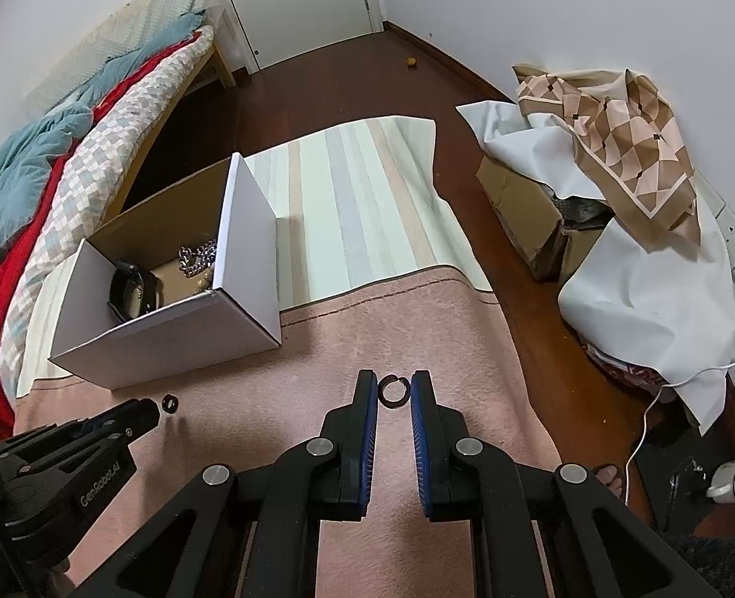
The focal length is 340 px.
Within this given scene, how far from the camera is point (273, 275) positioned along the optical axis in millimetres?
229

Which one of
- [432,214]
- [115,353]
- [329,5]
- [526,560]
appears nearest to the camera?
[526,560]

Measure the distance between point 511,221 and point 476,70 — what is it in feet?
2.701

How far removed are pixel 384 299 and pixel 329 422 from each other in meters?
0.123

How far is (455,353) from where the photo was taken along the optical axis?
18.2cm

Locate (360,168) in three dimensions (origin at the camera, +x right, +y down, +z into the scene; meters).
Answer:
(-0.008, -0.113, 0.280)

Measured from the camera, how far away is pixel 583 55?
494 mm

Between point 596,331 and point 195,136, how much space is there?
182.0cm

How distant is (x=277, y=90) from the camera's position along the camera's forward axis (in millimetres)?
1497

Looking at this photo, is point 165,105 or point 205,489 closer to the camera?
point 205,489

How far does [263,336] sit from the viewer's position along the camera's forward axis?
19.3 centimetres

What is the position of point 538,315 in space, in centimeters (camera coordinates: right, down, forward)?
(34.6, 3.5, 62.7)

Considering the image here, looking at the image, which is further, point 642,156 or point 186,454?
point 642,156

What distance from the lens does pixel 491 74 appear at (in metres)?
0.940

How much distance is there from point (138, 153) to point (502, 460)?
97.5 cm

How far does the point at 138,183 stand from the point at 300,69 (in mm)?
1079

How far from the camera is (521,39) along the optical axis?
0.673m

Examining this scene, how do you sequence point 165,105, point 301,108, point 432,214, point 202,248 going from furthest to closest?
point 301,108 > point 165,105 > point 202,248 > point 432,214

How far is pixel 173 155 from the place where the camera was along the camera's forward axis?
138.5 cm

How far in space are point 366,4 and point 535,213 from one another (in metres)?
2.029

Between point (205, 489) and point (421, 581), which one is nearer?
point (205, 489)

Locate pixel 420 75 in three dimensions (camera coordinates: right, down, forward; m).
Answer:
(0.219, -0.992, 1.261)

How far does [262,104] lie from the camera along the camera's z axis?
1428mm
